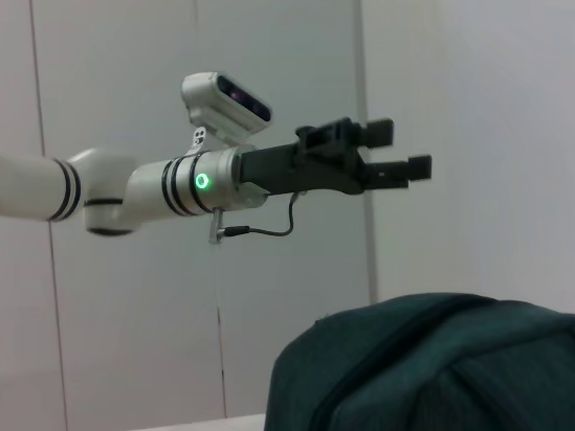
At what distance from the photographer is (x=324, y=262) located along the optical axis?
1349 mm

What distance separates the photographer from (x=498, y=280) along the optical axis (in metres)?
0.88

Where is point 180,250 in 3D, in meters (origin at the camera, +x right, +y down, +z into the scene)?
(-0.221, 0.073, 1.311)

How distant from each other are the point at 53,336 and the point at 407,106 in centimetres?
82.0

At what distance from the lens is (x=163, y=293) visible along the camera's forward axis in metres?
1.31

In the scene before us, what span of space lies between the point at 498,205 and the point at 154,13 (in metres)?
0.79

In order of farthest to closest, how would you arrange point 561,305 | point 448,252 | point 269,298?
point 269,298, point 448,252, point 561,305

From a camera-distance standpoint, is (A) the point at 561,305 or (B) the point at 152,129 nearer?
(A) the point at 561,305

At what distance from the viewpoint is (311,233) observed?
4.407 ft

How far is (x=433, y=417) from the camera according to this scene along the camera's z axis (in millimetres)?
296

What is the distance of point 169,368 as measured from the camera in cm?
132.5

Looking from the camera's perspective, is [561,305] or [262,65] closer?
[561,305]

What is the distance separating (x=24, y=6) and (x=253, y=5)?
0.44m

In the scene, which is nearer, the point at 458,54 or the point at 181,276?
the point at 458,54

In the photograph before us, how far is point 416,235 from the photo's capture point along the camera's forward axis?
1.12 m

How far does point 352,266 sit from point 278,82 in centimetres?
41.9

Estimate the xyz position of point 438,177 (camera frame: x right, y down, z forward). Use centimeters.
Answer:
(24.0, -6.1, 101.1)

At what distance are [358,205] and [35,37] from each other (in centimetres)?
72.8

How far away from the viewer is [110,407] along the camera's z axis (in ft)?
4.29

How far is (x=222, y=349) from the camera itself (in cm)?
133.6

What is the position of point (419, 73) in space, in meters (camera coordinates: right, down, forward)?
(0.215, -0.232, 1.037)

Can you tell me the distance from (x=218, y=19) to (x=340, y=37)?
25.4 centimetres

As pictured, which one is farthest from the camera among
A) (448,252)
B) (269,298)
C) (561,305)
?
(269,298)
